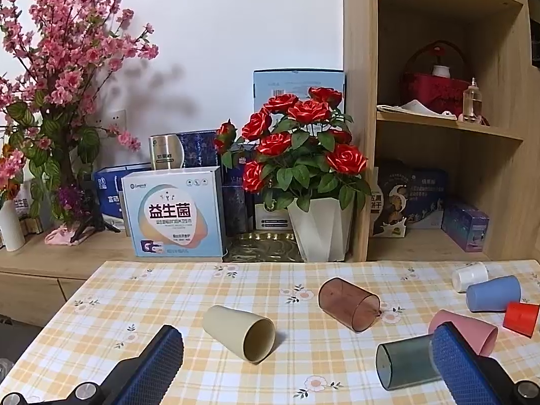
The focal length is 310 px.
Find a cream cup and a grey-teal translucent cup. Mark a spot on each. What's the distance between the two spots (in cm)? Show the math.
Cream cup: pixel (239, 333), depth ≈ 41.4 cm
Grey-teal translucent cup: pixel (405, 360), depth ≈ 36.9 cm
Offset across the image ≈ 22.4 cm
Depth offset = 41.4 - 36.9 = 4.5 cm
Total distance = √(offset across the image² + depth offset²) = √(22.4² + 4.5²) = 22.8 cm
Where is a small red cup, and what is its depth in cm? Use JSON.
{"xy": [521, 318], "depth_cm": 45.5}
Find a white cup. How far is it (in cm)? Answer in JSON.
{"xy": [469, 275], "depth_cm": 59.2}
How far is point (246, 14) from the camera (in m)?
0.81
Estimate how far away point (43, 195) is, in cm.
86.3
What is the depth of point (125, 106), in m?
0.91
